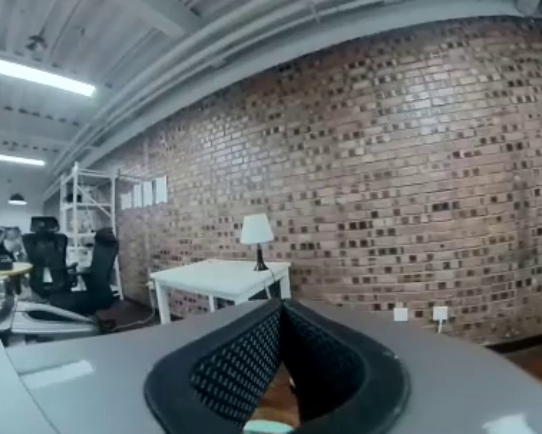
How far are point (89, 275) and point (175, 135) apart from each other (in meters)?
1.728

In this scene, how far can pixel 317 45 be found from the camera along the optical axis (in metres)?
1.361

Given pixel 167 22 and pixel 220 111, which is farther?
pixel 220 111

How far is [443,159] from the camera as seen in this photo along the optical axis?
3.439 ft

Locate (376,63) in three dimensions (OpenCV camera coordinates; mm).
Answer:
(735, -1065, 1185)

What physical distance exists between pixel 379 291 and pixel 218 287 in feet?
3.238

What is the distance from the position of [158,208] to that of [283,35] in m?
2.189

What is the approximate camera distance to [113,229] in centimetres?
284.8

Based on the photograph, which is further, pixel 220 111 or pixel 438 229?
pixel 220 111

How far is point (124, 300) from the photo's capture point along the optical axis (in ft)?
9.210

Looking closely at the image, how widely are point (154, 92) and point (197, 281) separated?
6.698 ft

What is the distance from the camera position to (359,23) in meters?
1.189

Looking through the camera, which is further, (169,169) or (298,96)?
(169,169)

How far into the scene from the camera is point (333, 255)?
1414 mm

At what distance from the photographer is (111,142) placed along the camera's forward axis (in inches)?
118.88

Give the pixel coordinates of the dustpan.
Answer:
(268,423)

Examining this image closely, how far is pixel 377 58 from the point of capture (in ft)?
3.855

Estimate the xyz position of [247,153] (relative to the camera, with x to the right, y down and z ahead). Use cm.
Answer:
(-19.8, -51.6, 171.5)
